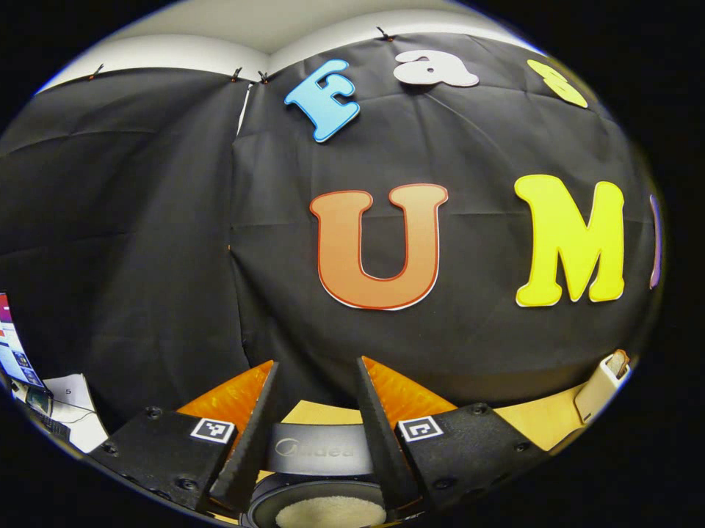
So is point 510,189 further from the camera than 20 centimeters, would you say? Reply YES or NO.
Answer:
YES
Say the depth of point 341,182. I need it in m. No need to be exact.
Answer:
approximately 0.53 meters
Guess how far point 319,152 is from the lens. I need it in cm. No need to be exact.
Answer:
approximately 55 centimeters
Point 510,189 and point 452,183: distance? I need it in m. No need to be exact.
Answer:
approximately 0.13 meters
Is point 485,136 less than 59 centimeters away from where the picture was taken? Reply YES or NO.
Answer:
YES
